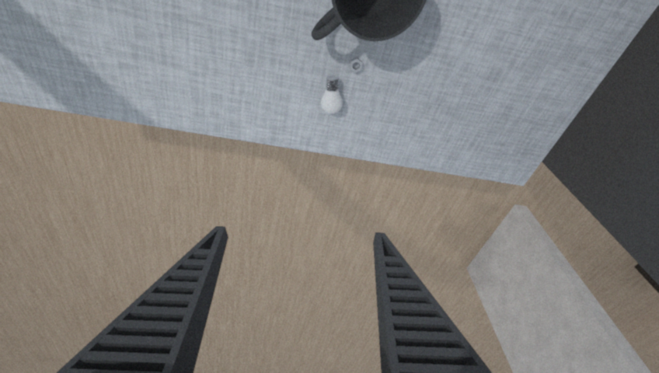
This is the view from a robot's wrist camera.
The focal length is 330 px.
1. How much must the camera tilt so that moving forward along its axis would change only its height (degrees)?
approximately 39 deg
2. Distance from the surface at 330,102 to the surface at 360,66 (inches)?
approximately 2.4 inches
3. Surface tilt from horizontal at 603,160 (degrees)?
approximately 90 deg
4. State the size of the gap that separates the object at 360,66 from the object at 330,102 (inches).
approximately 0.8 inches
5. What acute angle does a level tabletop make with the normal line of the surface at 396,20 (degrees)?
approximately 4 deg
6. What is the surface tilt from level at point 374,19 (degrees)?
approximately 84 deg
